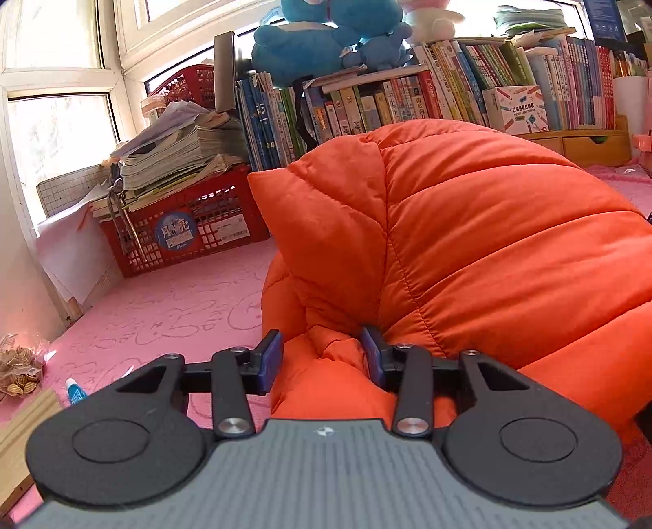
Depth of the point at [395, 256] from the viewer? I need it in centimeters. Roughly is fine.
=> 15 cm
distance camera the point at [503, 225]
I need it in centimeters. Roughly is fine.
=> 12 cm
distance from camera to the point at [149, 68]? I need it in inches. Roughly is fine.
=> 24 in
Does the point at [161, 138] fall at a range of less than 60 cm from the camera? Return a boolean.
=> True
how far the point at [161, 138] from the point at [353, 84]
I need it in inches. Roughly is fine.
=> 14 in
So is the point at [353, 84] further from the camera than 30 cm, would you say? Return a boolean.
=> True
